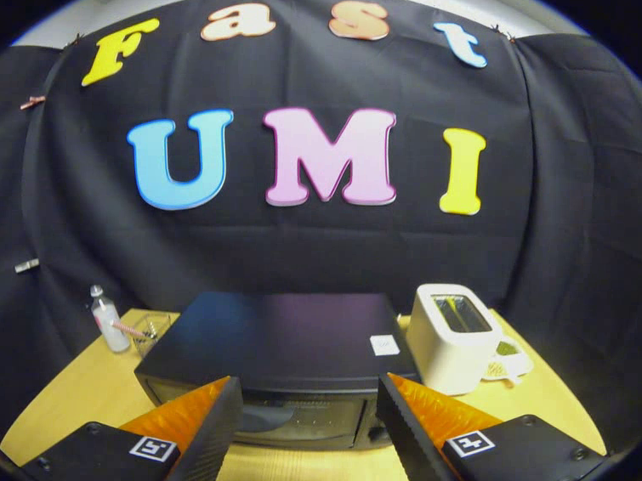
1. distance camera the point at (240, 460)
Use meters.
0.259m
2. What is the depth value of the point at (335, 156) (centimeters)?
71.4cm
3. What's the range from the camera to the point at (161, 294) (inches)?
29.8in
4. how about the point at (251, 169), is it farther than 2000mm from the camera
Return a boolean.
False
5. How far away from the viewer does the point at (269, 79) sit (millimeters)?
648mm
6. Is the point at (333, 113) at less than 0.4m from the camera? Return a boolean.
False
